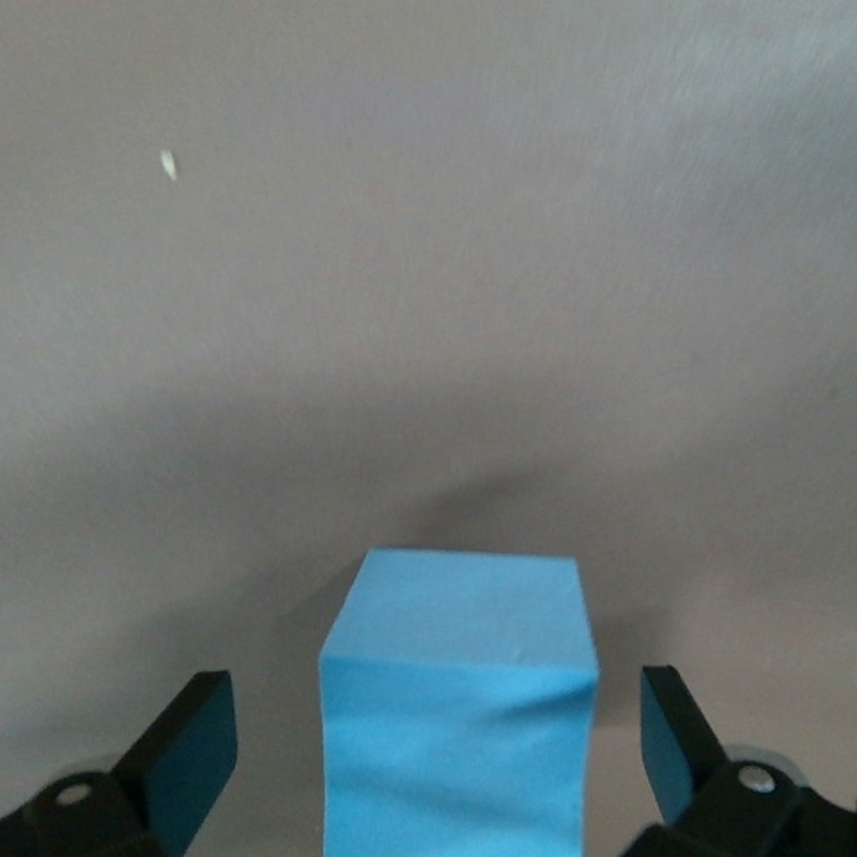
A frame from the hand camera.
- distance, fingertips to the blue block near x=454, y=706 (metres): 0.029
